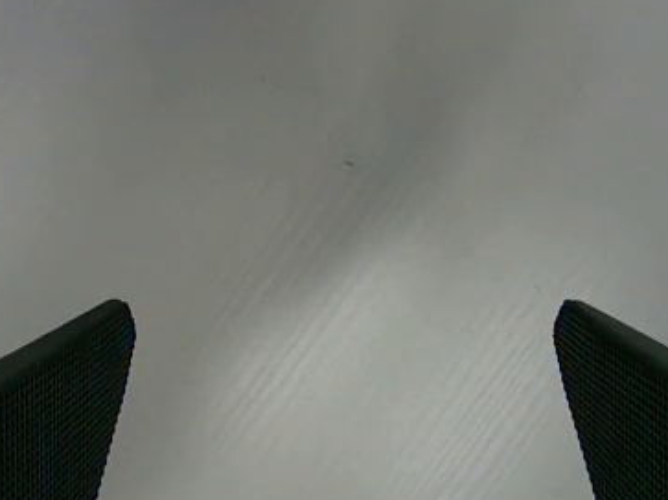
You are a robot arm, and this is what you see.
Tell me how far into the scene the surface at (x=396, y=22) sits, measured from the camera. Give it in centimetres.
23.6 cm
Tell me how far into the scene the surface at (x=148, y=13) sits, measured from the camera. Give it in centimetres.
23.3 cm
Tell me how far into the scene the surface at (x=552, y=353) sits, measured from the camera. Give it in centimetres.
26.8 cm
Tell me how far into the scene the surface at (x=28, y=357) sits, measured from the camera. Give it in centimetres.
11.5 cm
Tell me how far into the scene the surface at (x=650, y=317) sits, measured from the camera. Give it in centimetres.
26.6 cm
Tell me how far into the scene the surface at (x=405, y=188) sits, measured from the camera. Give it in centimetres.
25.0 cm
